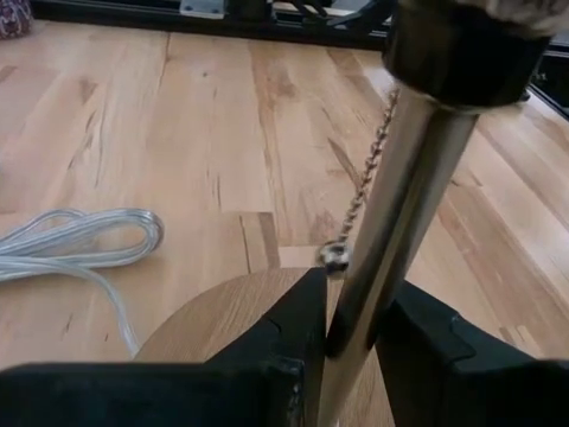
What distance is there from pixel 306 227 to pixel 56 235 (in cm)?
14.1

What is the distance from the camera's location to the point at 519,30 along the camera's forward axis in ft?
0.140

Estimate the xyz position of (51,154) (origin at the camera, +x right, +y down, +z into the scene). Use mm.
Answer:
(-164, -41, 285)

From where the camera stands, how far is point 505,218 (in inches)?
10.93

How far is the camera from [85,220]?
221 mm

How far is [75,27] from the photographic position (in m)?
0.435

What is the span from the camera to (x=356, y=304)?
77 millimetres

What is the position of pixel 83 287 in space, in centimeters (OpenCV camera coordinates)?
(-10.3, 3.8, 20.6)

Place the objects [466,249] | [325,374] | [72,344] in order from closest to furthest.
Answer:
[325,374] < [72,344] < [466,249]

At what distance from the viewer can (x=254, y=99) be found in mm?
371

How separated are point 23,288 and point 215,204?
0.368ft

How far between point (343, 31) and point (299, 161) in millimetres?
253

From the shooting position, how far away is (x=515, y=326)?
206mm

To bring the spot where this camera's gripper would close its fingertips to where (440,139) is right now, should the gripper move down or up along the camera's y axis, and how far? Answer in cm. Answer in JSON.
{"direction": "up", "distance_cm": 3.1}

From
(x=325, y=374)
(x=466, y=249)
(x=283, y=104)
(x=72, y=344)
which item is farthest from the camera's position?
(x=283, y=104)

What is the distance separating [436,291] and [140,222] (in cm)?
17.7

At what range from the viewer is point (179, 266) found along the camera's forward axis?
8.73 inches

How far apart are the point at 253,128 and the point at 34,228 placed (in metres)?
0.176

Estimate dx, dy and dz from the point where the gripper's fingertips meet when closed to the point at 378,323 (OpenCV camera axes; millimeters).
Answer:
(0, 3, -28)

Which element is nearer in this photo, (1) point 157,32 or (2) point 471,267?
(2) point 471,267

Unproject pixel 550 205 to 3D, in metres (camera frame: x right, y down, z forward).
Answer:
(0.219, -0.006, 0.296)

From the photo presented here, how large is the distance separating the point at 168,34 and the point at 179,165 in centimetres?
24.5

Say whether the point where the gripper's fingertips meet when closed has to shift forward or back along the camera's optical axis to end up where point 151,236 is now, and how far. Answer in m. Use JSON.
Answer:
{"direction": "forward", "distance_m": 0.116}

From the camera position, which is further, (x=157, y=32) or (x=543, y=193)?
(x=157, y=32)

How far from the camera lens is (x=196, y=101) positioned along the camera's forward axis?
35.6 centimetres

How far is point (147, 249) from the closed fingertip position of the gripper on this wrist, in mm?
147

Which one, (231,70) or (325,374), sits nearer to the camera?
(325,374)
